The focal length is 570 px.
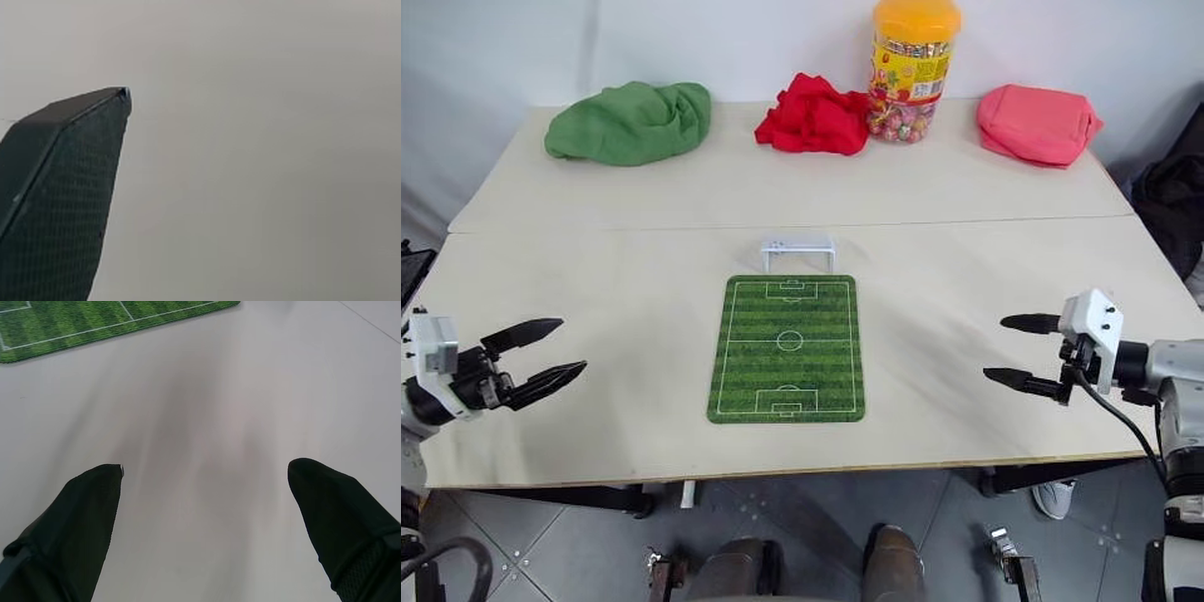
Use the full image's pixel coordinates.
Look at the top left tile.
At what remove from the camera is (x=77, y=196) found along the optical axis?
81 mm

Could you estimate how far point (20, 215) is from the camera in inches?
2.61

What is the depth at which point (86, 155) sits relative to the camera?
0.084 metres

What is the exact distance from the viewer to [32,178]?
7.0cm

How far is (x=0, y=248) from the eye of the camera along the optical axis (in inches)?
2.49
